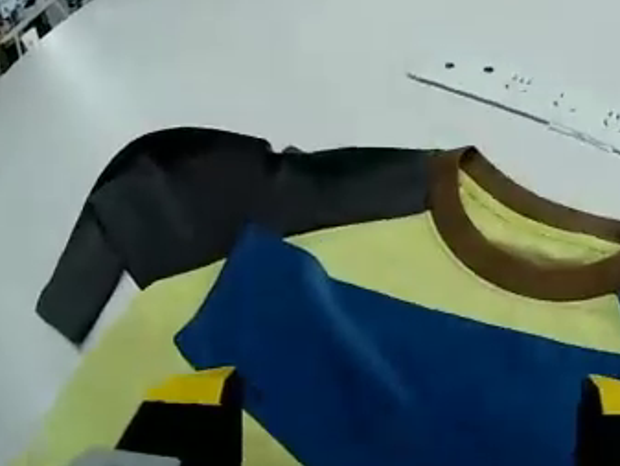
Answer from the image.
- the spot at x=571, y=56 depth from viewpoint: 10.4in
- 3D dist the spot at x=453, y=454 to the spot at x=390, y=201: 5.7in
- the spot at x=249, y=334 camera distance: 8.0in
- range the spot at x=249, y=334 to the round white table at x=350, y=19: 14.0in
- the round white table at x=350, y=19-the spot at x=558, y=306 closer to camera: The spot at x=558, y=306
- estimated depth of the spot at x=107, y=116: 16.5in
